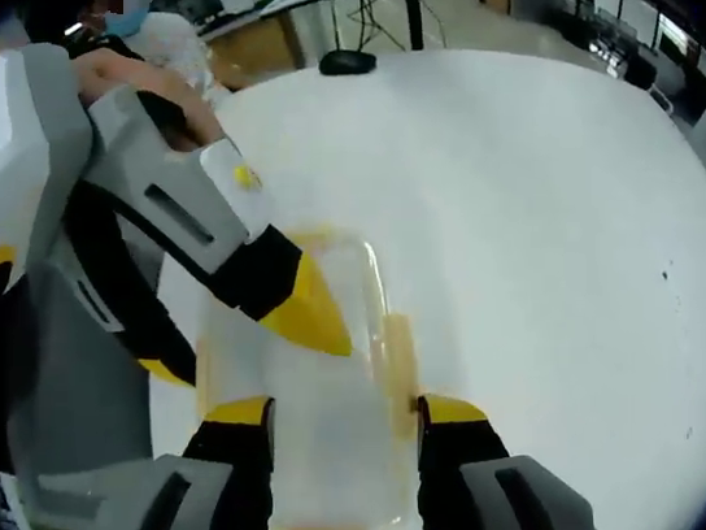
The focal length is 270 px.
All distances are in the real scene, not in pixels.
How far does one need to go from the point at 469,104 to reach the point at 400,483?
0.421 meters

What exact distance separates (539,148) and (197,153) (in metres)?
0.348

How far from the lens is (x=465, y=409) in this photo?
0.085m

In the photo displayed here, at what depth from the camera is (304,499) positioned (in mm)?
155

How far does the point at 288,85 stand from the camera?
39.8 cm

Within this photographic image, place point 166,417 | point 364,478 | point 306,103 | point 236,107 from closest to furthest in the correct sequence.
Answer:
1. point 364,478
2. point 166,417
3. point 306,103
4. point 236,107

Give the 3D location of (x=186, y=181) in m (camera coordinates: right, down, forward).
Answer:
(-0.043, -0.022, 0.060)

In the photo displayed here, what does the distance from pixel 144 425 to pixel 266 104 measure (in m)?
0.483

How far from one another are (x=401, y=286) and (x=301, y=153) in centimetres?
19.8

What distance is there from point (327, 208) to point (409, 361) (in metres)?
0.158

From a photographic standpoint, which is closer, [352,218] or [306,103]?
[352,218]

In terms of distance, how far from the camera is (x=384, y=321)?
0.680 ft

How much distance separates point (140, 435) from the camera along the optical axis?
0.188 m

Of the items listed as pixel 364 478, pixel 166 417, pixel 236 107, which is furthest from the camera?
pixel 236 107

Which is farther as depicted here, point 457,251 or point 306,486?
point 457,251

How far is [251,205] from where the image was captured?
73 millimetres

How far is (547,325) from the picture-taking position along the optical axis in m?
0.180

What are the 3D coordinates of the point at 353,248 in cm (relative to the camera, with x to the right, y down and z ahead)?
(0.1, -1.4, 23.8)

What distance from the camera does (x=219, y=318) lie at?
0.763 ft

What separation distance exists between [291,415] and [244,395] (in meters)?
0.045

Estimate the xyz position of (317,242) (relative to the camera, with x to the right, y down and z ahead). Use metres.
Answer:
(-0.032, -0.021, 0.248)

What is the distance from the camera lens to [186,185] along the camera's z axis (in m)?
0.060

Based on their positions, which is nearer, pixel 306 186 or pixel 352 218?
pixel 352 218
